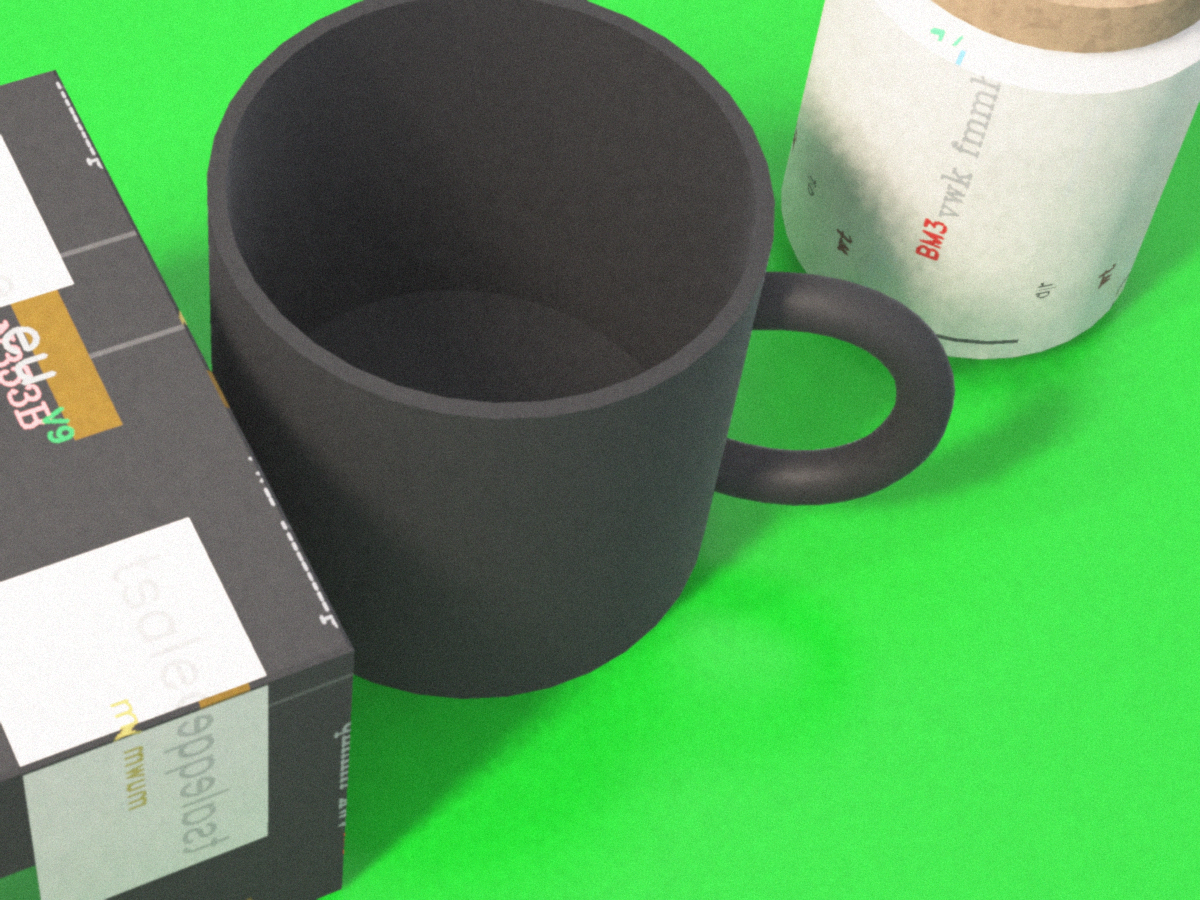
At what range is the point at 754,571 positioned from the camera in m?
0.511

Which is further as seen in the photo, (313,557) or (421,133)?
(421,133)

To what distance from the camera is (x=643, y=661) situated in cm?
49.8

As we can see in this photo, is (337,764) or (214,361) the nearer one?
(337,764)

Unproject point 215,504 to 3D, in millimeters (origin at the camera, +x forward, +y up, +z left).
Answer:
(414, -8, 57)

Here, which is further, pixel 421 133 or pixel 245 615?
pixel 421 133

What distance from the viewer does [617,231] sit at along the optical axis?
1.672 feet

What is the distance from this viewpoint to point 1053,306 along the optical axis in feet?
1.733

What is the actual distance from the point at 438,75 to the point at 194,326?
0.079 metres

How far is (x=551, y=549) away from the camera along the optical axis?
45.4cm

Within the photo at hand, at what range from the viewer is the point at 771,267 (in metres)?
0.554

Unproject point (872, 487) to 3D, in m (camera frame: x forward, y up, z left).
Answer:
(0.489, -0.007, -0.048)

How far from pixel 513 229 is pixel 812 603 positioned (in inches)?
3.53

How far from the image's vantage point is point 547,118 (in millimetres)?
495

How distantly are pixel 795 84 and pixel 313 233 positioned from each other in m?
0.128

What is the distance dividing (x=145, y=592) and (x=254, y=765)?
0.033 meters

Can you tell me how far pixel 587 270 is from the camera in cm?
52.3
